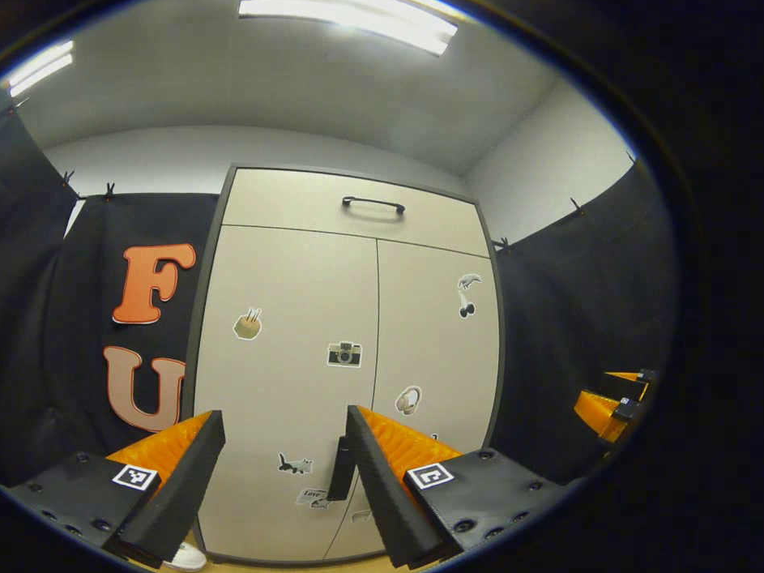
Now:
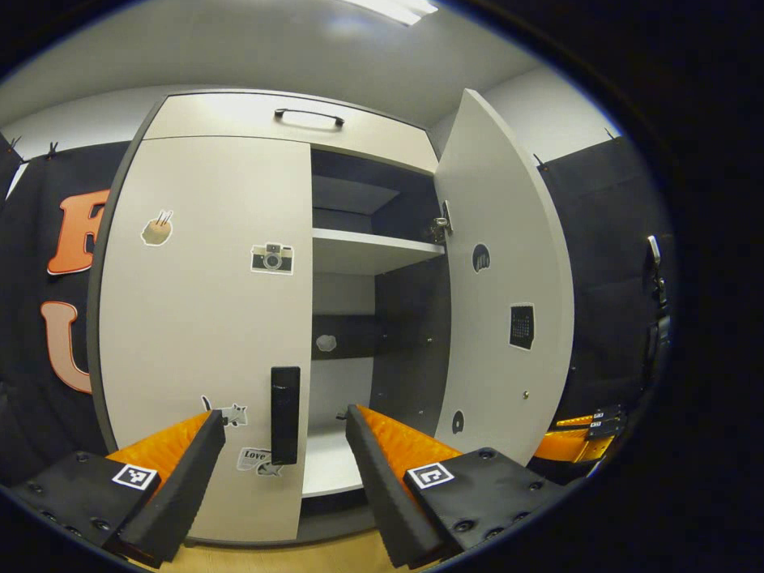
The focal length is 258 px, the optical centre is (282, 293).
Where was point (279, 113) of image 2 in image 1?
[346, 201]
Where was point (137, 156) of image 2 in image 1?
[220, 243]
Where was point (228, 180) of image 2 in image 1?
[308, 280]
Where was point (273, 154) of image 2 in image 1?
[345, 252]
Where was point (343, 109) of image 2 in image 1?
[400, 189]
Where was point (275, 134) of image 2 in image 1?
[346, 229]
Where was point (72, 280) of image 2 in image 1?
[139, 331]
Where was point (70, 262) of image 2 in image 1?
[136, 313]
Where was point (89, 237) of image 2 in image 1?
[155, 291]
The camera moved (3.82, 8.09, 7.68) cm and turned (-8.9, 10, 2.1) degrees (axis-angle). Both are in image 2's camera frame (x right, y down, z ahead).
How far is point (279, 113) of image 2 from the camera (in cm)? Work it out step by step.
In image 1: (346, 201)
Lens distortion: too large to triangulate
Depth by eye ~ 31.5 cm
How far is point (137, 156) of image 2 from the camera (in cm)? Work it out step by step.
In image 1: (220, 243)
Lens distortion: too large to triangulate
Depth by eye ~ 27.7 cm
